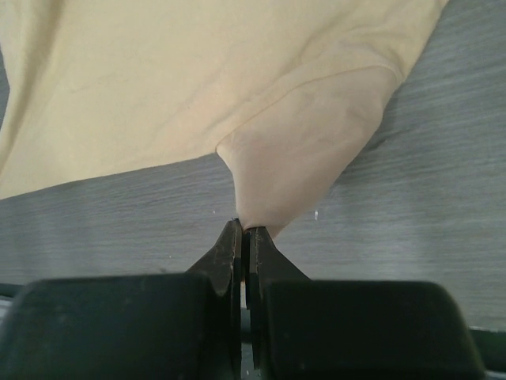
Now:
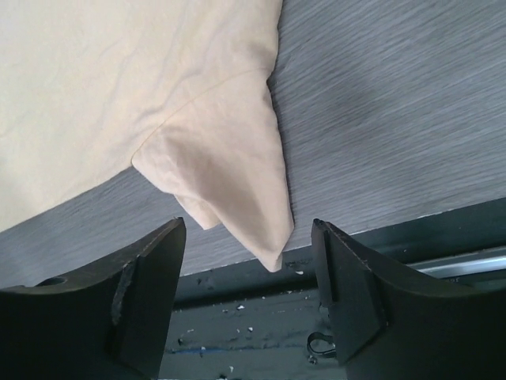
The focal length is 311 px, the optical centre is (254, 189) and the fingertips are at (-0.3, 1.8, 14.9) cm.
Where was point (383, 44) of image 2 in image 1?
[483, 158]
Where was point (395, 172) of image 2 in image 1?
[460, 278]
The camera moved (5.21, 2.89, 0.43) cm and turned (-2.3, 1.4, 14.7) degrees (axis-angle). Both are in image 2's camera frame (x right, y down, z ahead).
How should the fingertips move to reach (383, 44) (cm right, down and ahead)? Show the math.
Same point in image 1: (483, 158)
Lens distortion: small
With the camera's turn undone = (483, 158) rotated by (2.3, -1.4, -14.7) degrees = (457, 90)
Disparity in x = 457 - 383 = 74 px
Pixels from centre = 457 - 254 = 203 px
Depth = (focal length × move right - pixels from centre × move ahead) / disparity = (311 × 5.21 - 203 × 0.43) / 74 = (1620.31 - 87.29) / 74 = 1533.02 / 74 = 20.7 cm
Right of the camera ≈ 8.7 cm
Down from the camera ≈ -9.8 cm
From the fingertips = (right, down, depth) - fingertips = (8.7, -9.8, 20.7) - (-0.3, 1.8, 14.9) = (9.0, -11.6, 5.8) cm
Is that point where the fingertips would close? no
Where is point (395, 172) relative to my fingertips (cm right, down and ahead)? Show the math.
Same point in image 1: (460, 278)
Lens distortion: small
With the camera's turn undone = (460, 278) rotated by (2.3, -1.4, -14.7) degrees = (462, 211)
Disparity in x = 462 - 395 = 67 px
Pixels from centre = 462 - 254 = 208 px
Depth = (focal length × move right - pixels from centre × move ahead) / disparity = (311 × 5.21 - 208 × 0.43) / 67 = (1620.31 - 89.44) / 67 = 1530.87 / 67 = 22.8 cm
Right of the camera ≈ 10.5 cm
Down from the camera ≈ -1.2 cm
From the fingertips = (right, down, depth) - fingertips = (10.5, -1.2, 22.8) - (-0.3, 1.8, 14.9) = (10.8, -3.0, 7.9) cm
Is that point where the fingertips would close? no
